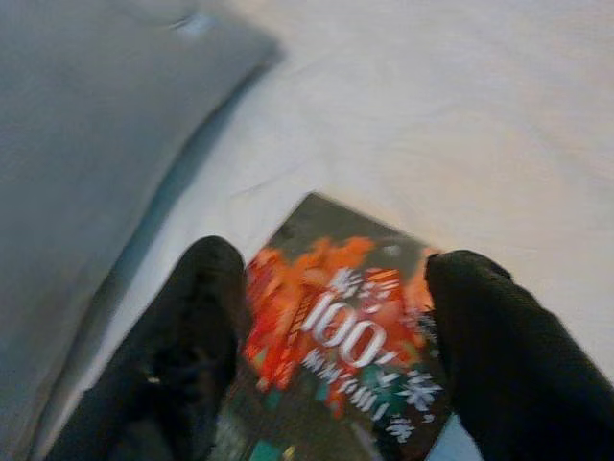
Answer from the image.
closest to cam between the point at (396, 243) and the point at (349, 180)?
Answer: The point at (396, 243).
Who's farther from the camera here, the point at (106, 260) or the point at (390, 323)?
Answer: The point at (106, 260).
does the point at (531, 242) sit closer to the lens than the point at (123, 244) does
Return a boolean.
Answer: True
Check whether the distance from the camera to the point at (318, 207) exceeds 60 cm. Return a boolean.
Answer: False
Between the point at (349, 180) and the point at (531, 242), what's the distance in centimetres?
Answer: 12 cm.
